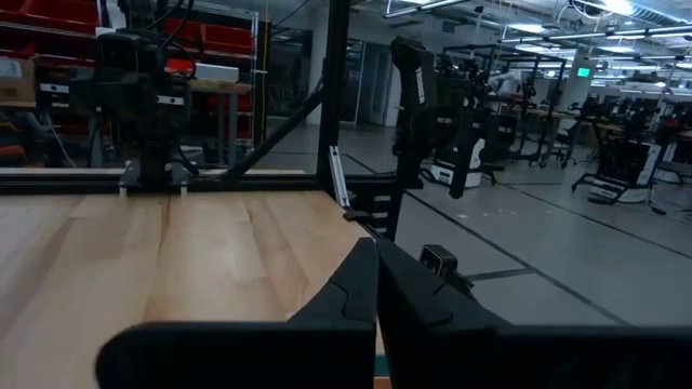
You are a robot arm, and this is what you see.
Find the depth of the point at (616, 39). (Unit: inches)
The point at (616, 39) sits about 196.8 inches away.
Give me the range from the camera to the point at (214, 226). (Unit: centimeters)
It's 57.8 centimeters away.
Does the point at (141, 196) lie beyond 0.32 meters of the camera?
yes
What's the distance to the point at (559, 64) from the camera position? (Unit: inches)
About 194.9 inches.
